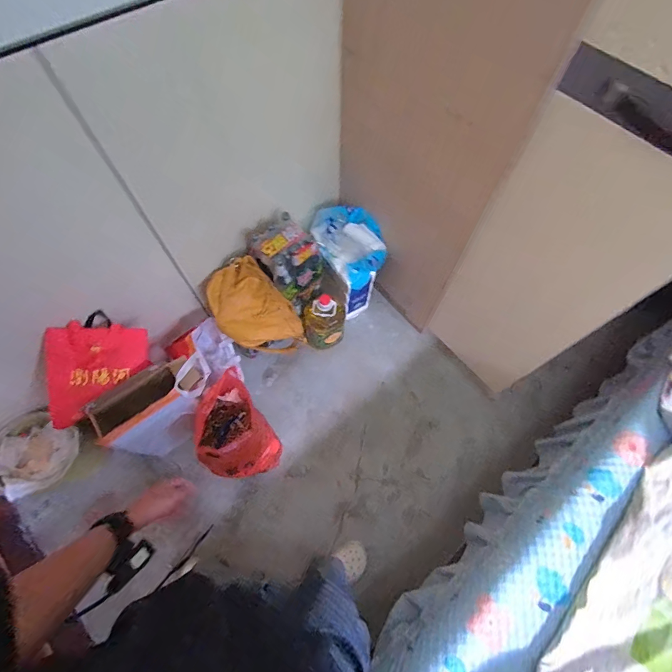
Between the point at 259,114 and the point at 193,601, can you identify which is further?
the point at 259,114

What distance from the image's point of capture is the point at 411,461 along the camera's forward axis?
1382mm

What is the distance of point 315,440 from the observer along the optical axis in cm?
139.2

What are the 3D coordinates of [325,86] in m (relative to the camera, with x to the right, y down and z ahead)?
(-0.030, -0.730, 1.058)

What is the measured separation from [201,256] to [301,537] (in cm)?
103.5

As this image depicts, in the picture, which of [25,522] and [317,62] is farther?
[25,522]

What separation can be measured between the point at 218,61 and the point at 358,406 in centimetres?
113.2

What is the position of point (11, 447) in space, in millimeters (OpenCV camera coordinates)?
(-961, 331, 1070)

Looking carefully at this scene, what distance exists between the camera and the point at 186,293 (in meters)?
1.245

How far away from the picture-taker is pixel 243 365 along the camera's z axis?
1425mm

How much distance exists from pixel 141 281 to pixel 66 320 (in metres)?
0.228

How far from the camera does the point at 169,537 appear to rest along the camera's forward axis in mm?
1172

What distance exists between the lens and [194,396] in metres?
1.115

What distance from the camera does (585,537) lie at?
32.50 inches

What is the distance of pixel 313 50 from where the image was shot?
3.168ft

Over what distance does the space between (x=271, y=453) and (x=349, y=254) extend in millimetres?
792

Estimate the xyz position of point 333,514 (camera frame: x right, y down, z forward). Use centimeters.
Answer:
(-0.8, 65.1, 132.1)

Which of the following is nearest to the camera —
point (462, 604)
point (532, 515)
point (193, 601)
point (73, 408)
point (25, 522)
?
point (193, 601)

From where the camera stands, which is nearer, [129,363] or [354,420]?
[129,363]

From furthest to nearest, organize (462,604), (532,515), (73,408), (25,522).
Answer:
(25,522)
(73,408)
(532,515)
(462,604)

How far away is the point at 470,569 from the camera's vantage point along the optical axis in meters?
0.883

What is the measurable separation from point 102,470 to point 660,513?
1.673 m

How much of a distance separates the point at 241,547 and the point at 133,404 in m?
0.616
